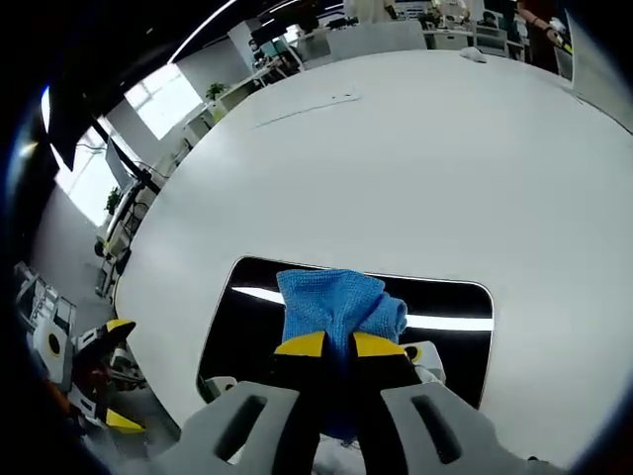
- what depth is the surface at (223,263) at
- Roughly 21.2 centimeters
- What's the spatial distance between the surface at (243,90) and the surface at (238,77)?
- Roughly 146.6 centimeters
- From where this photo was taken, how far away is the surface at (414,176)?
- Roughly 18.0 centimeters
